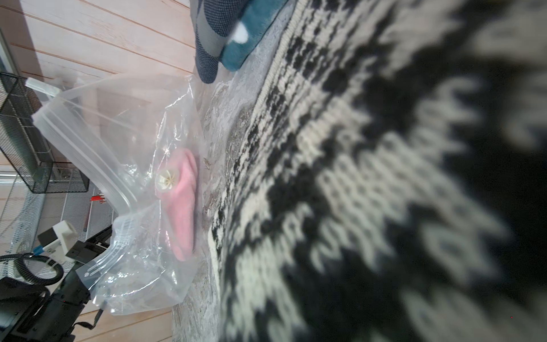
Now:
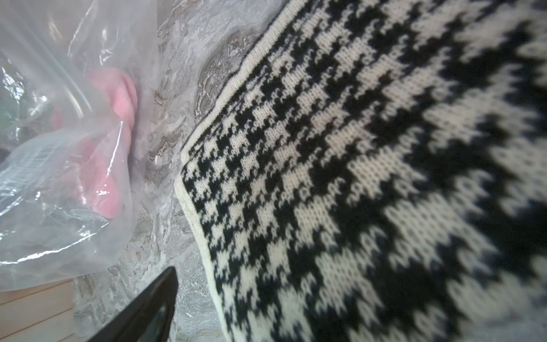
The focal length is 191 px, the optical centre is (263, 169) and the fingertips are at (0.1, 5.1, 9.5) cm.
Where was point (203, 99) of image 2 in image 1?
[229, 162]
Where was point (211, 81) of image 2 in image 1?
[232, 148]
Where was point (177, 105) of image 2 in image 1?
[216, 168]
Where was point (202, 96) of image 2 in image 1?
[228, 160]
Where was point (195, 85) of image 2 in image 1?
[224, 152]
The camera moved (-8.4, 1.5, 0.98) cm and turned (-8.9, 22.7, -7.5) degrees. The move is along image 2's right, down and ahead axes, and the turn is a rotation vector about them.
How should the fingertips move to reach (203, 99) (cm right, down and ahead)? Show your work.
In image 1: (229, 162)
Lens distortion: small
With the camera's turn undone = (229, 162) rotated by (8.9, -22.7, 7.5) degrees = (142, 117)
Parallax in x = 142 - 203 = -61 px
Pixels from centre = 142 - 263 = -121 px
Depth = (focal length × move right - pixels from centre × move ahead) / parallax = (191 × (-8.4) - (-121) × 0.98) / (-61) = (-1604.4 - (-118.58)) / (-61) = -1485.82 / (-61) = 24.4 cm
Right of the camera ≈ -7.6 cm
Down from the camera ≈ -8.3 cm
From the fingertips = (right, down, depth) - fingertips = (-7.6, -8.3, 24.4) - (0.1, 5.1, 9.5) = (-7.7, -13.4, 14.9) cm
Between the fingers? no
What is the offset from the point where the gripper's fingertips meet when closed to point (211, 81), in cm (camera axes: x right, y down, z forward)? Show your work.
In image 1: (232, 148)
Lens distortion: small
With the camera's turn undone = (232, 148) rotated by (8.9, -22.7, 7.5) degrees = (147, 100)
Parallax in x = 147 - 211 = -64 px
Pixels from centre = 147 - 263 = -116 px
Depth = (focal length × move right - pixels from centre × move ahead) / parallax = (191 × (-8.4) - (-116) × 0.98) / (-64) = (-1604.4 - (-113.68)) / (-64) = -1490.72 / (-64) = 23.3 cm
Right of the camera ≈ -6.4 cm
Down from the camera ≈ -9.9 cm
From the fingertips = (right, down, depth) - fingertips = (-6.4, -9.9, 23.3) - (0.1, 5.1, 9.5) = (-6.5, -15.0, 13.8) cm
Between the fingers? no
